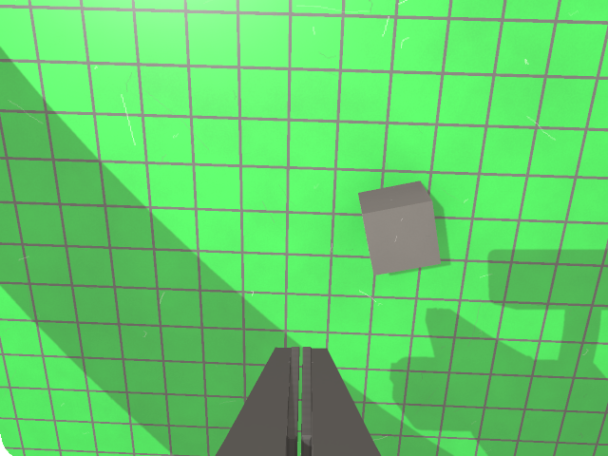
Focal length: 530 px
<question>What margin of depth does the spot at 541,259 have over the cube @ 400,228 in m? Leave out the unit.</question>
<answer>0.041</answer>
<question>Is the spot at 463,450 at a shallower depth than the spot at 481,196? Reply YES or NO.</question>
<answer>NO</answer>
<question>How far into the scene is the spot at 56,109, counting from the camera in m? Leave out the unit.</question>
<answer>0.282</answer>
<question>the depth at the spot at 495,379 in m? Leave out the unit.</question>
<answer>0.335</answer>
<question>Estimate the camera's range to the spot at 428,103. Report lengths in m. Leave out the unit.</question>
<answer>0.275</answer>
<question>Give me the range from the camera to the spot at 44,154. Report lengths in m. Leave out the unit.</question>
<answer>0.291</answer>
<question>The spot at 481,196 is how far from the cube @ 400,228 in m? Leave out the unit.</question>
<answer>0.059</answer>
